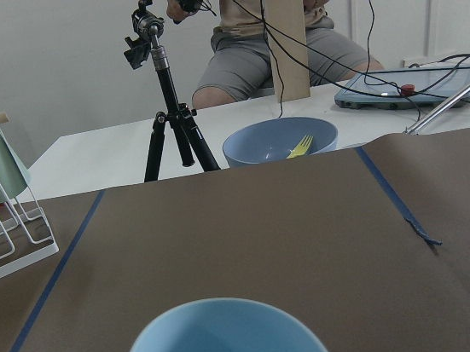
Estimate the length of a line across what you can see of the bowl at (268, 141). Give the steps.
Physical size: about 19.7 cm
Edge pixels: (222, 149), (336, 129)
Apparent size = sqrt((336 - 222)^2 + (149 - 129)^2) = 116 px
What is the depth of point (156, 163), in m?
0.679
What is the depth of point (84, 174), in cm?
99.8
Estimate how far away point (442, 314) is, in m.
0.311
